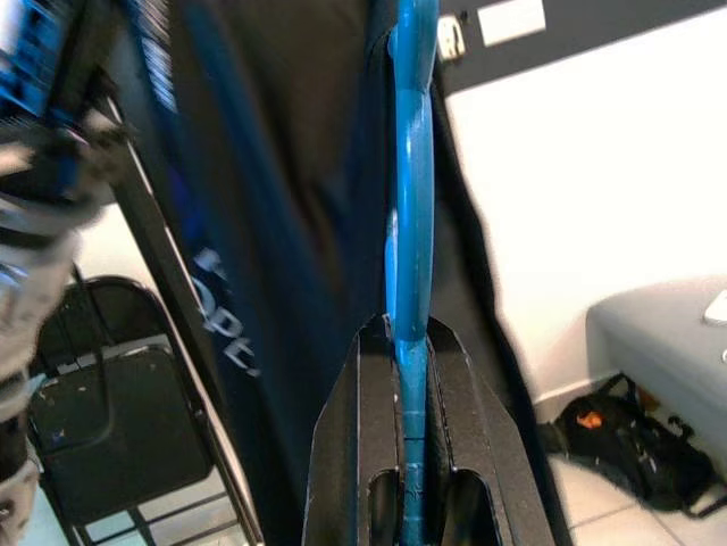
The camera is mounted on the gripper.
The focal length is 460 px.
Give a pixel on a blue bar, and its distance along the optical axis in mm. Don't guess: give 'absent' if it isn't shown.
(411, 286), 82 mm
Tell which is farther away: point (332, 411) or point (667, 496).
Point (667, 496)
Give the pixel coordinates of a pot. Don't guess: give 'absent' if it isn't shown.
absent
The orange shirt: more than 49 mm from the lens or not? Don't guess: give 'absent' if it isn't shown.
absent
